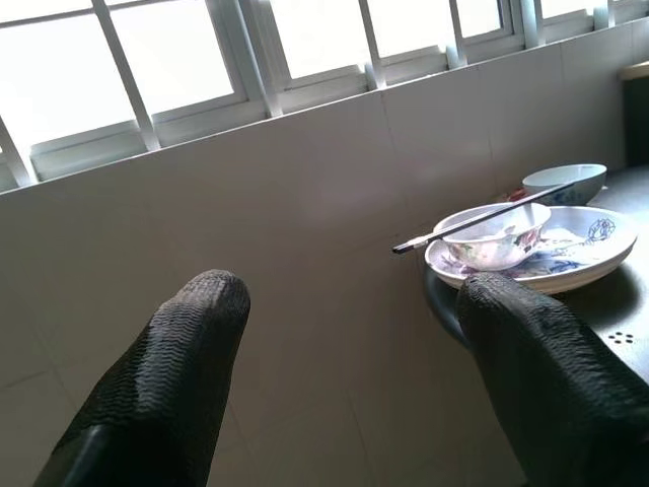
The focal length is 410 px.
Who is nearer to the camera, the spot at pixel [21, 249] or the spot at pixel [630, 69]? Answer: the spot at pixel [21, 249]
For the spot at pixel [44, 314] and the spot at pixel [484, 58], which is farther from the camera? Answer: the spot at pixel [484, 58]
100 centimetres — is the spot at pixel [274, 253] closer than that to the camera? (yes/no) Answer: yes
